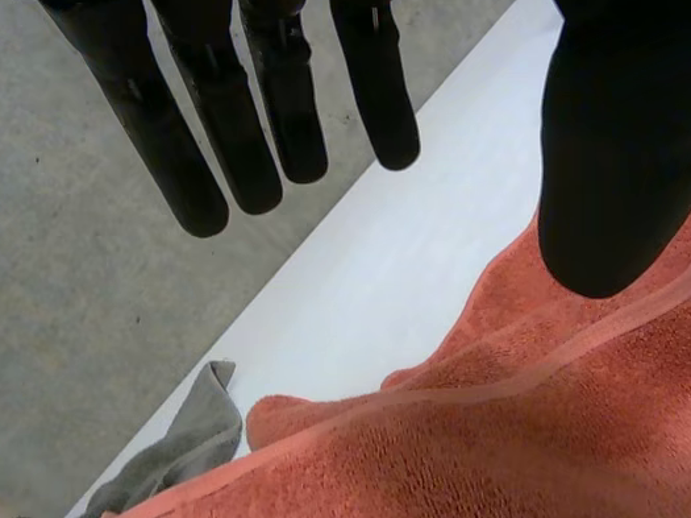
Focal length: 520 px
In this photo, does the grey cloth located at <190, 447> lie less than 90 centimeters from the point the shot was taken from? yes
From where this photo was taken, how far away is the spot at <370, 284>? A rough figure will do. About 51 centimeters from the camera.
Checking: how far is the spot at <82, 154> from my camera right now? A rough figure will do. I'd say 64 centimeters.
